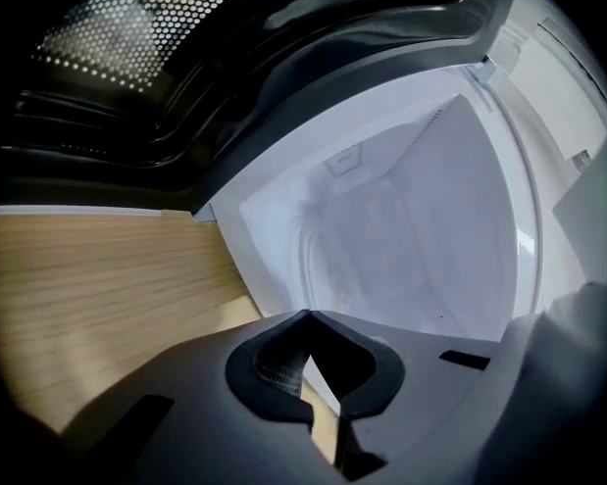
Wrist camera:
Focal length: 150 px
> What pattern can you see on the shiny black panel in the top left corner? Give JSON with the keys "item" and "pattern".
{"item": "shiny black panel", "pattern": "rows of small light dots, like a perforated mesh"}
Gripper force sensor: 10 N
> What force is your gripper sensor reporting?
My gripper force sensor is reporting 10 N.
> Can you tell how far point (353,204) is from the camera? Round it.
Estimated at 12 inches.
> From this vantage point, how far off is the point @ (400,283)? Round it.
12 inches from the camera.
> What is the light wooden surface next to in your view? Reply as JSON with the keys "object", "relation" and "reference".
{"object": "light wooden surface", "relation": "next to", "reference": "open white compartment"}
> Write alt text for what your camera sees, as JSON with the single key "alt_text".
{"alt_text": "Wide-angle view past a grey gripper into an open appliance with a pale interior, a glossy black door and a wooden surface beside it."}
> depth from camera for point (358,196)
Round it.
Somewhere near 12 inches.
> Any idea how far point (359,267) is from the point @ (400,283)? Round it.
Approximately 4 inches.
